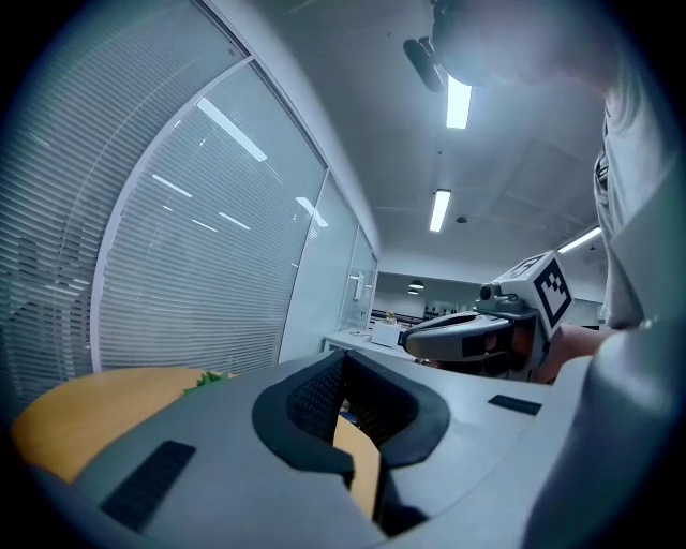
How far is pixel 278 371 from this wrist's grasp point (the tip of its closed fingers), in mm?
56

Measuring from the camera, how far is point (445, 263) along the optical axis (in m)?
3.872

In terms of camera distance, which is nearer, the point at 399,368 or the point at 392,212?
the point at 399,368

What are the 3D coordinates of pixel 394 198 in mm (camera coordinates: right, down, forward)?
(1159, -1702, 3360)

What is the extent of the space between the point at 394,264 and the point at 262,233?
3790 mm

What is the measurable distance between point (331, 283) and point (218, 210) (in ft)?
4.678

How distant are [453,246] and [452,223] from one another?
605mm

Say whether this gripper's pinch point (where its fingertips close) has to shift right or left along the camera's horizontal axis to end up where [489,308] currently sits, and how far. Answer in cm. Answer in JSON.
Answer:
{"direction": "right", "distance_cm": 17.5}

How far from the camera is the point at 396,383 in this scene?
65mm

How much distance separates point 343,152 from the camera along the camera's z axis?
5.886 feet

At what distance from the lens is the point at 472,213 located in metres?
3.199

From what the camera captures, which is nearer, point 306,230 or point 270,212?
point 270,212

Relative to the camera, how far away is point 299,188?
48.15 inches

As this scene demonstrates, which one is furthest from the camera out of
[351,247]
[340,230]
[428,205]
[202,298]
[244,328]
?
[428,205]

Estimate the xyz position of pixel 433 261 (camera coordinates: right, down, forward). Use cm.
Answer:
(239.1, -35.1, 396.4)

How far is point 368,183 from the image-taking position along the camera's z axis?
2.737 m

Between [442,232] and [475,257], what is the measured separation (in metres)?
1.151

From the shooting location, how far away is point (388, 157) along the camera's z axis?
7.918 ft

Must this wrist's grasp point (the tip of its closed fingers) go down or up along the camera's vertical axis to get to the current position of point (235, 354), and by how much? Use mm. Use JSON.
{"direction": "down", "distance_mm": 452}

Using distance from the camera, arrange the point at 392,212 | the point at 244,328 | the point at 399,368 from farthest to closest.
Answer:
the point at 392,212
the point at 244,328
the point at 399,368

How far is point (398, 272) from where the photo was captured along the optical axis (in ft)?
13.790

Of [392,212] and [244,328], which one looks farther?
[392,212]

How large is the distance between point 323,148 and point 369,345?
218.3 centimetres

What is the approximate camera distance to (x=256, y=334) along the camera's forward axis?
1.005 meters

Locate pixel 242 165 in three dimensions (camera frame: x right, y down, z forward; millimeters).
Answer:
(-581, -628, 741)

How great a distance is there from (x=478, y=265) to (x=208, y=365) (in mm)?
5308

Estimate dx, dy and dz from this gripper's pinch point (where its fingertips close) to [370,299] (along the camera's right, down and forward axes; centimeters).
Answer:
(63.0, 55.3, 367.0)
